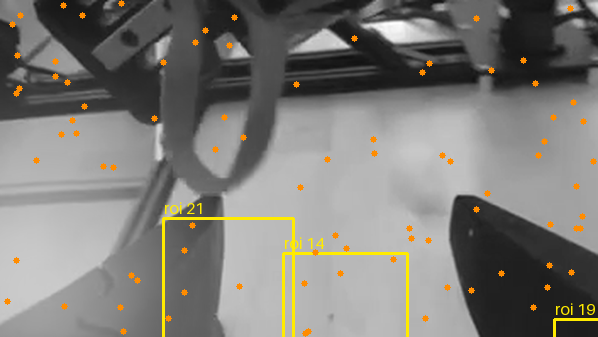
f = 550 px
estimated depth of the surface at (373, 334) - 344 millimetres
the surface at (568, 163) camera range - 451 millimetres
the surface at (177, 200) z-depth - 484 millimetres
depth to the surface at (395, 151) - 496 millimetres
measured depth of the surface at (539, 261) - 78 millimetres
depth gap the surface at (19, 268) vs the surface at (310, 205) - 1212 millimetres
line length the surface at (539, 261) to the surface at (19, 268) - 1832 millimetres
